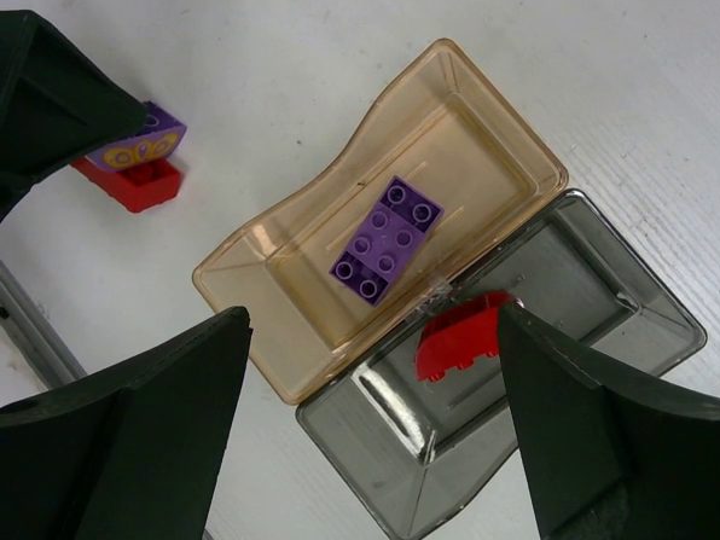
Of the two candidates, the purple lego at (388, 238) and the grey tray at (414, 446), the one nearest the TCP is the purple lego.
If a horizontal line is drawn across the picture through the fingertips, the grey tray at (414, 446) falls below it.
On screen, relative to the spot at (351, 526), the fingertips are higher.
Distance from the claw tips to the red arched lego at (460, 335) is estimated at 9.0 cm.
